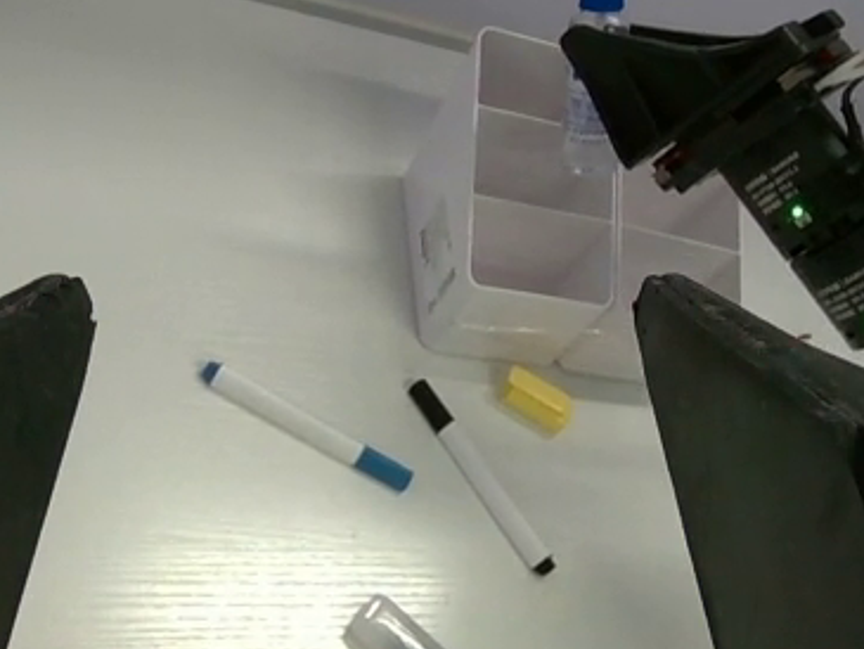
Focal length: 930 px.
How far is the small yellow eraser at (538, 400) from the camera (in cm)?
55.0
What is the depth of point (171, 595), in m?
0.406
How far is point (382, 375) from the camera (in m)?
0.527
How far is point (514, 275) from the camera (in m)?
0.574
